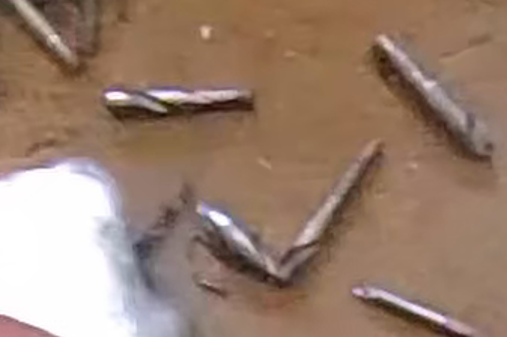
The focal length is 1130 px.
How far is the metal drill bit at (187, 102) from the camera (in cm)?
44.8
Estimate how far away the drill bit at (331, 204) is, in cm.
43.6
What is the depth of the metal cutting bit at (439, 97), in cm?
42.7
